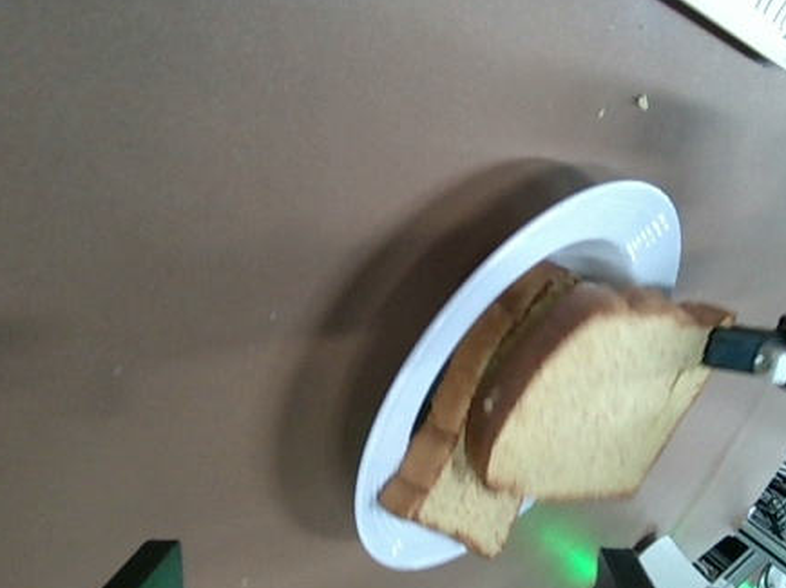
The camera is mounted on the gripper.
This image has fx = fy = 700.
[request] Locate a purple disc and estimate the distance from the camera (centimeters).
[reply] I don't see a purple disc.
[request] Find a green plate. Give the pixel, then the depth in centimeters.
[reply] I don't see the green plate anywhere in the frame.
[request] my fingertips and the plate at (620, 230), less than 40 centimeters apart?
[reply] yes
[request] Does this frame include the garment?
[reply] no
